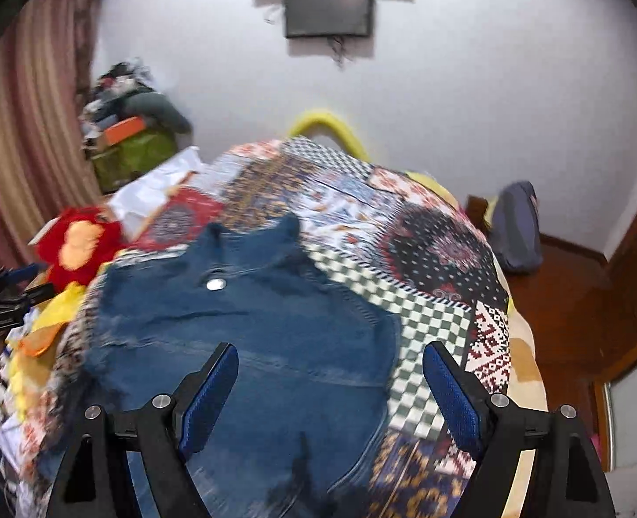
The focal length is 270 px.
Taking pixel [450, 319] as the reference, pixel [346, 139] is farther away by 37.2 inches.
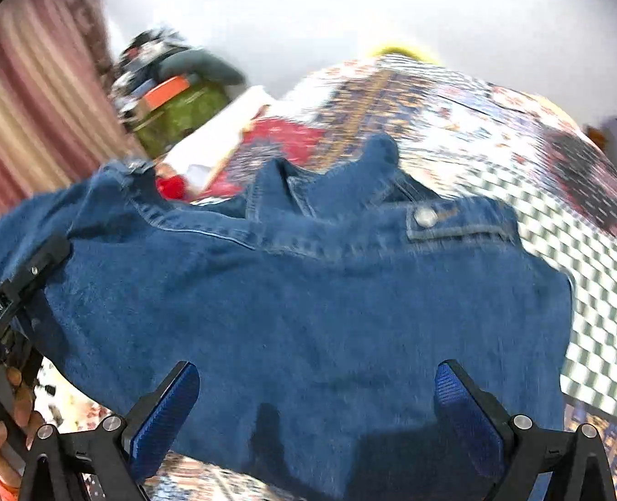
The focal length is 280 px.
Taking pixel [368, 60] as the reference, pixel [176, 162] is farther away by 6.1 inches.
